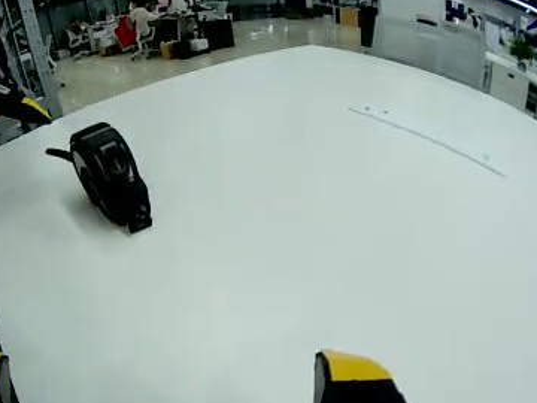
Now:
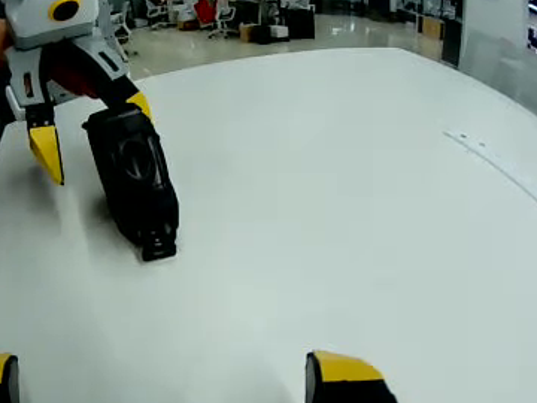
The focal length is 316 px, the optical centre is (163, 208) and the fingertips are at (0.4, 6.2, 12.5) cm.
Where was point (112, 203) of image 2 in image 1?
[99, 197]
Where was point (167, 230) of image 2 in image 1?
[143, 209]
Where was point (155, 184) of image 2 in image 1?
[129, 177]
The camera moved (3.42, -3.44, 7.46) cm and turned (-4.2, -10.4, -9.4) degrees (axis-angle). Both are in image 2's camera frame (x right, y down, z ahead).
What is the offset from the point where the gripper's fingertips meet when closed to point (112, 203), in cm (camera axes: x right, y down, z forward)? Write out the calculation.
Match in image 1: (99, 197)
Lens distortion: small
Corrected for the turn = (99, 197) rotated by (4.2, 10.4, 9.4) degrees = (161, 169)
Parallax in x = 161 - 112 = 49 px
Pixels from centre = 161 - 163 = -2 px
Depth = (focal length * move right - pixels from centre * move ahead) / parallax = (316 * 3.42 - (-2) * 7.46) / 49 = (1080.72 - (-14.92)) / 49 = 1095.64 / 49 = 22.4 cm
Right of the camera = (x - centre x) * depth / focal length = (112 - 163) * 22.4 / 316 = -3.6 cm
Down from the camera = (y - centre y) * depth / focal length = (203 - 208) * 22.4 / 316 = -0.4 cm
From the fingertips = (right, down, depth) - fingertips = (-3.6, -0.4, 22.4) - (0.4, 6.2, 12.5) = (-4.0, -6.6, 9.9) cm
Between the fingers? no
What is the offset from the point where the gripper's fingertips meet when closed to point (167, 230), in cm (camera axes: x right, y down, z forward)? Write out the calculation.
Match in image 1: (143, 209)
Lens distortion: small
Corrected for the turn = (143, 209) rotated by (4.2, 10.4, 9.4) degrees = (202, 187)
Parallax in y = 187 - 230 = -43 px
Pixels from centre = 187 - 208 = -21 px
Depth = (focal length * move down - pixels from centre * move ahead) / parallax = (316 * (-3.44) - (-21) * 7.46) / (-43) = (-1087.04 - (-156.66)) / (-43) = -930.38 / (-43) = 21.6 cm
Right of the camera = (x - centre x) * depth / focal length = (167 - 163) * 21.6 / 316 = 0.3 cm
Down from the camera = (y - centre y) * depth / focal length = (230 - 208) * 21.6 / 316 = 1.5 cm
From the fingertips = (right, down, depth) - fingertips = (0.3, 1.5, 21.6) - (0.4, 6.2, 12.5) = (-0.1, -4.7, 9.1) cm
Between the fingers? no
